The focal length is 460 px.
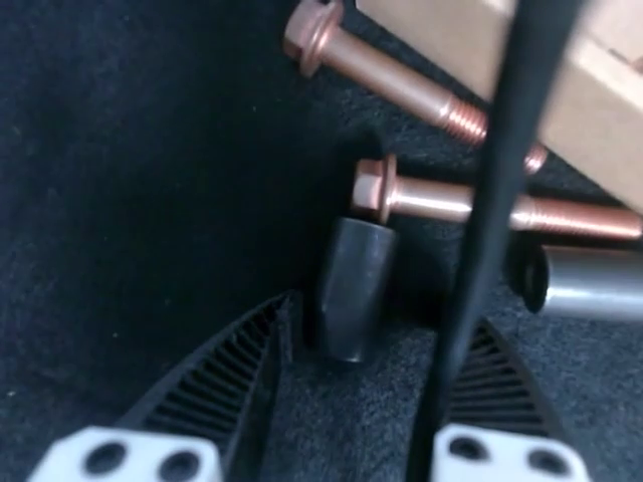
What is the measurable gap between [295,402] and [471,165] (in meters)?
0.092

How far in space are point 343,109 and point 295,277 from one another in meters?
0.055

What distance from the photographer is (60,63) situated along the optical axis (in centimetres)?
15.5

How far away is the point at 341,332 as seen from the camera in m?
0.123

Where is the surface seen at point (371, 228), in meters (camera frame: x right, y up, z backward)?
(0.014, 0.001, -0.121)

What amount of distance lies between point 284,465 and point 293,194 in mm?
86

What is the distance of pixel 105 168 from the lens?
0.152 metres

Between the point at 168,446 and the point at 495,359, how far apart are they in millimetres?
68

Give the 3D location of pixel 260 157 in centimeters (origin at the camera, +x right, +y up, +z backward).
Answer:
(-1.8, 2.5, -14.7)

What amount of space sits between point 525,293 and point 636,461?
0.060 meters

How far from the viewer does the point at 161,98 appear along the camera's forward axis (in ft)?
0.496

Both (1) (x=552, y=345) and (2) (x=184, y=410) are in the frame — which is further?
(1) (x=552, y=345)

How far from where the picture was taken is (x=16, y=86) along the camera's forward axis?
15.6 cm

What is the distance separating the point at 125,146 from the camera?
15.2 centimetres

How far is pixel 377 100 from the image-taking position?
144 millimetres

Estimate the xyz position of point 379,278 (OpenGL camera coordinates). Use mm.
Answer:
(17, -12, -123)

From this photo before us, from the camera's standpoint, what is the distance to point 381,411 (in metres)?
0.140

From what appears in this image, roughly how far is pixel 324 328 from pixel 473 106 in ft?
0.257

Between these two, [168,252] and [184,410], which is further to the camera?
[168,252]

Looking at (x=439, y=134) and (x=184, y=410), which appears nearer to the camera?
(x=184, y=410)

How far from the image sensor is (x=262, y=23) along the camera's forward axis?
14.9 cm
